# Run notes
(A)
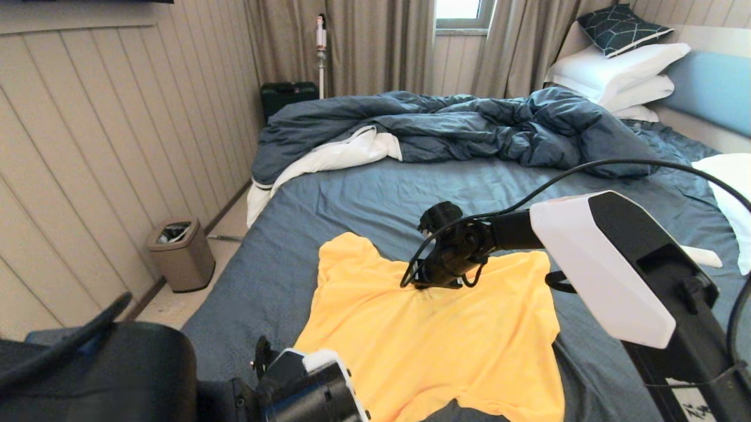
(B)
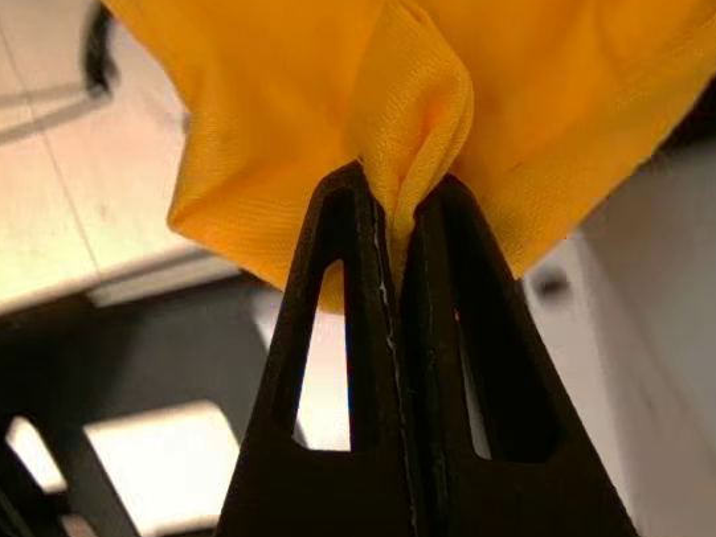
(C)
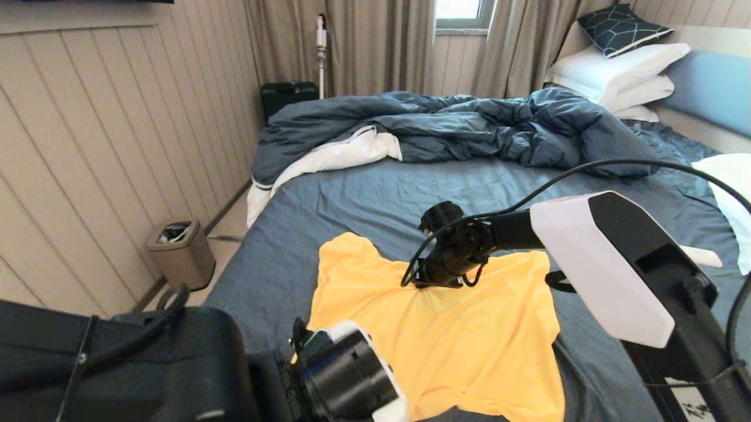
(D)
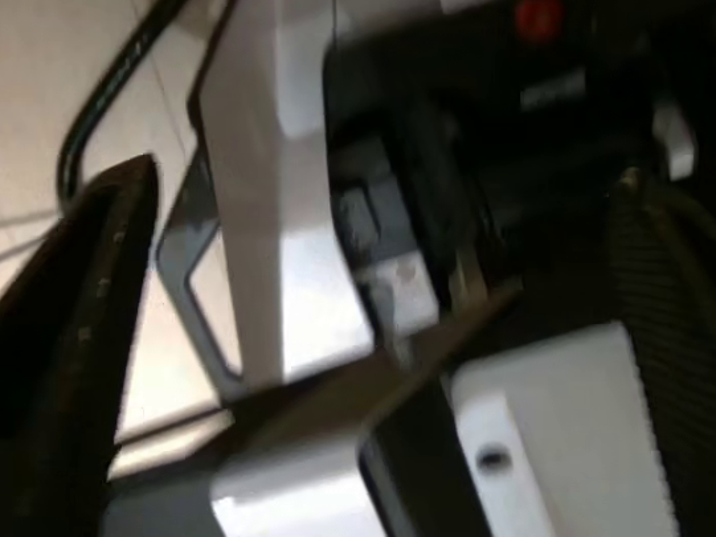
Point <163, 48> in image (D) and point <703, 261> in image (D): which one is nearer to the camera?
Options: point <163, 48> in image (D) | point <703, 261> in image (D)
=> point <703, 261> in image (D)
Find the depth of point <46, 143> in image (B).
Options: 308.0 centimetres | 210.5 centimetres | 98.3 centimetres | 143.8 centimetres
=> 98.3 centimetres
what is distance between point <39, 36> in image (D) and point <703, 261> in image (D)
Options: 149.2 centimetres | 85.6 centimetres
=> 85.6 centimetres
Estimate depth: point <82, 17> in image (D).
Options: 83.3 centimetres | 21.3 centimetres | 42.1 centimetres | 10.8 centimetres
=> 83.3 centimetres
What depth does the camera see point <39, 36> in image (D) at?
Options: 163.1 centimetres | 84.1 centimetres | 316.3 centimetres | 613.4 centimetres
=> 84.1 centimetres
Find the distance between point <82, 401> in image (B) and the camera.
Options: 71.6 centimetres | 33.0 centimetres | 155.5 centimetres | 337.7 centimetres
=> 33.0 centimetres
